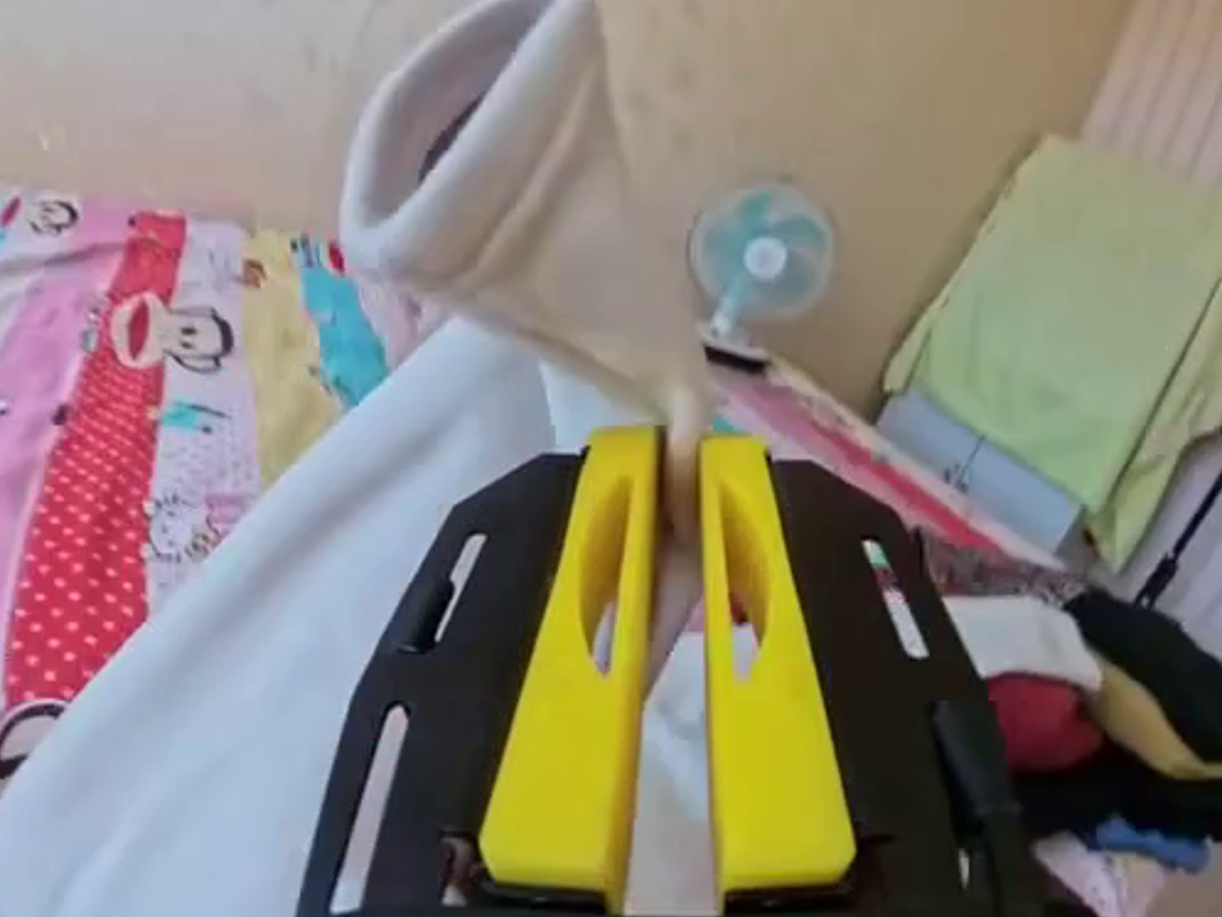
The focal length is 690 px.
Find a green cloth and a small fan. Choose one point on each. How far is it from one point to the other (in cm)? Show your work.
Green cloth: pixel (1095, 330), depth ≈ 192.4 cm
Small fan: pixel (763, 254), depth ≈ 153.2 cm
Difference across the image ≈ 110.7 cm
Depth difference = 192.4 - 153.2 = 39.2 cm
Total distance = √(difference across the image² + depth difference²) = √(110.7² + 39.2²) = 117.4 cm
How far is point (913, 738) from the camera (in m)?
0.073
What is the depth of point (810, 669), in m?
0.080
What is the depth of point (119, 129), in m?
0.947
